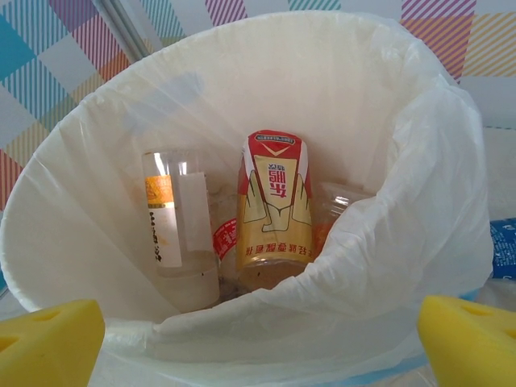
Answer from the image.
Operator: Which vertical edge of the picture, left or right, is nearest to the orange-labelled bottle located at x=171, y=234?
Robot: left
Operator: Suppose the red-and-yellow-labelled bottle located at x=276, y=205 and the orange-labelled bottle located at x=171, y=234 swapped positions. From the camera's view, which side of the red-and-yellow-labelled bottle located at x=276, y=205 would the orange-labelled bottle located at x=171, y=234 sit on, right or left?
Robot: right
